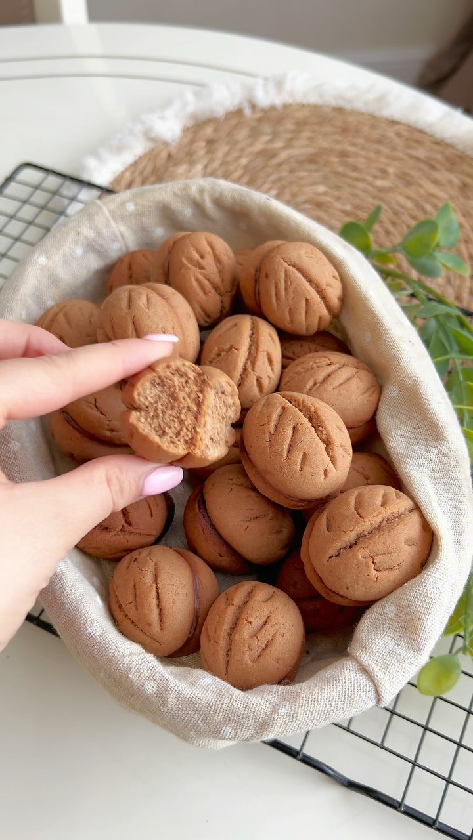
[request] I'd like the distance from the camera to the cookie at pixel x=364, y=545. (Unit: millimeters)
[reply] 348 millimeters.
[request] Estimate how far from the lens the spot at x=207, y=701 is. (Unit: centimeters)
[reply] 33.3 centimeters.
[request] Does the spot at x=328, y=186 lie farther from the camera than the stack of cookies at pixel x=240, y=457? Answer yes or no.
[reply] Yes.
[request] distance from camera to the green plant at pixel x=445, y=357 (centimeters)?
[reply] 42.4 centimeters.
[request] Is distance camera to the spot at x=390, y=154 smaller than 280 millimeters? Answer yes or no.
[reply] No.
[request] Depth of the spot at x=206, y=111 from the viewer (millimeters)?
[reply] 530 millimeters.
